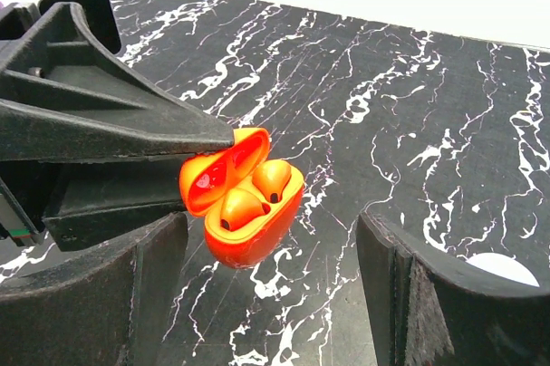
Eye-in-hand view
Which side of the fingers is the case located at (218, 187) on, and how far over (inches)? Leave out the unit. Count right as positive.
-0.7

